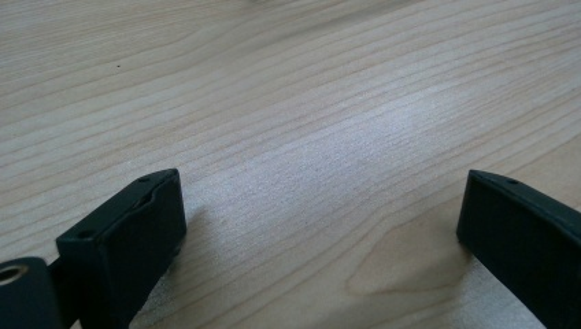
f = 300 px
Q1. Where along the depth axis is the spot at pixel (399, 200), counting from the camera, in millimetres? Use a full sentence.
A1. In camera coordinates, the spot at pixel (399, 200) has a depth of 103 millimetres.

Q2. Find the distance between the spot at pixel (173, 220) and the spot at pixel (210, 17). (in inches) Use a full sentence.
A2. The segment joining the spot at pixel (173, 220) and the spot at pixel (210, 17) has a length of 4.3 inches.

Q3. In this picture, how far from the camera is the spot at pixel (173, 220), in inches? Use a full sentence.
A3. From the viewpoint of this photo, the spot at pixel (173, 220) is 3.2 inches away.

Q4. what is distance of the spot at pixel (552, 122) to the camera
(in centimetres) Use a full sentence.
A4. The camera is separated from the spot at pixel (552, 122) by 11.8 centimetres.

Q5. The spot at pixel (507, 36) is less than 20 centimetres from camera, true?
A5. yes

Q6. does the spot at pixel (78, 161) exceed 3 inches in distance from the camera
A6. yes

